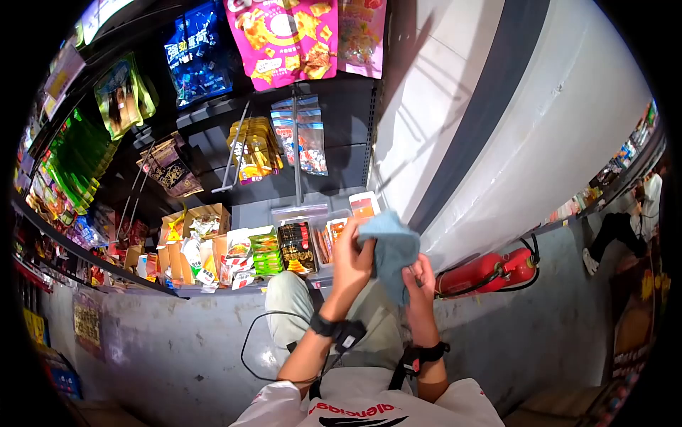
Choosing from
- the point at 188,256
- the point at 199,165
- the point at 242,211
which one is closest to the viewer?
the point at 199,165

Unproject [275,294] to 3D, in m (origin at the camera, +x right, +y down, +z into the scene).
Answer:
(-0.221, 0.229, 0.648)

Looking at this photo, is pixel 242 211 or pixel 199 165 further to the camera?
pixel 242 211

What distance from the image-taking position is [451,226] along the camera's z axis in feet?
1.306

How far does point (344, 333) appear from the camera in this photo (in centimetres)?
33.5

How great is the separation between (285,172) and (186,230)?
54.0 cm

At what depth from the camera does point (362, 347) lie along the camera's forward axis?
526mm

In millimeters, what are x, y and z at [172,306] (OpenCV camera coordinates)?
(-953, 465, 862)

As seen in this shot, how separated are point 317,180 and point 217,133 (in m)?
0.467

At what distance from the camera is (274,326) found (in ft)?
1.906

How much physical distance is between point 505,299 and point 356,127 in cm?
114.0

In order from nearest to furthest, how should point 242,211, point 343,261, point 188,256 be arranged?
point 343,261
point 188,256
point 242,211

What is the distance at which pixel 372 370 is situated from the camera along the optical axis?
50.7 cm

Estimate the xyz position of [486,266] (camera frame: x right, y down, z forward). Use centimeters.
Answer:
(45.8, 14.3, 58.4)

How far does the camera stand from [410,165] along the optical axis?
553 millimetres

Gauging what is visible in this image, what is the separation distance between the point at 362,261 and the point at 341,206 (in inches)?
24.55

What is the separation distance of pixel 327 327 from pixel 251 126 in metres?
0.469

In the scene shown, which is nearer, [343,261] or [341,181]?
[343,261]

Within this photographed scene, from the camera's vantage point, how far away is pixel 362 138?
2.448ft

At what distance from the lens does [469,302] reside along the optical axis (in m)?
0.889

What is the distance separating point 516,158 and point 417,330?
0.336m

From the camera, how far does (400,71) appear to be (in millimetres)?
470

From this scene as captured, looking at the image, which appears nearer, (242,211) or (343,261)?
(343,261)
